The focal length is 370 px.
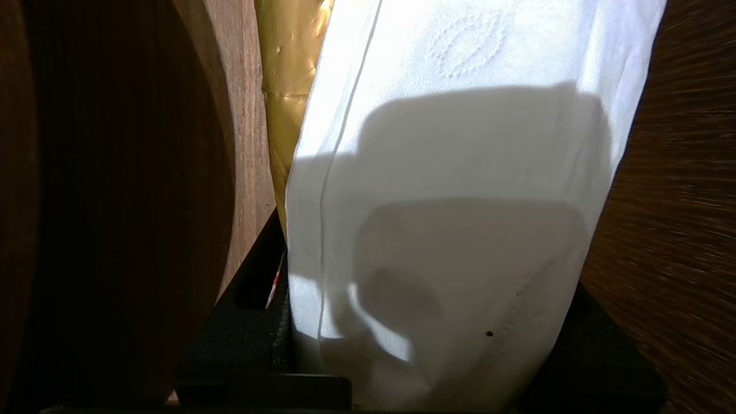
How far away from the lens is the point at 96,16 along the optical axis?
112 millimetres

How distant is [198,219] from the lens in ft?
0.496

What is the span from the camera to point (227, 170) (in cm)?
15.2

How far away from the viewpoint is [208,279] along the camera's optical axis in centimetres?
16.1

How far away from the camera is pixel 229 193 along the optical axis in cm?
15.6

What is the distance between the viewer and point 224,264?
0.536 ft

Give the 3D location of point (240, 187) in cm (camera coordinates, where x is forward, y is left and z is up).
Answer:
(15.7, 5.3, 1.1)

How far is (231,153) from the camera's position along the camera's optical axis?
5.95 inches

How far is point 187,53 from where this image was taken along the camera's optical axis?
13.1 cm

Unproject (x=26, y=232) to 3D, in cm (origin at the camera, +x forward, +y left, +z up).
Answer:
(7.8, 7.2, -0.4)

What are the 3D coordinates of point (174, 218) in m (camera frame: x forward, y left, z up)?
(0.148, 0.077, -0.002)

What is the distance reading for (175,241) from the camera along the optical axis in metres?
0.150
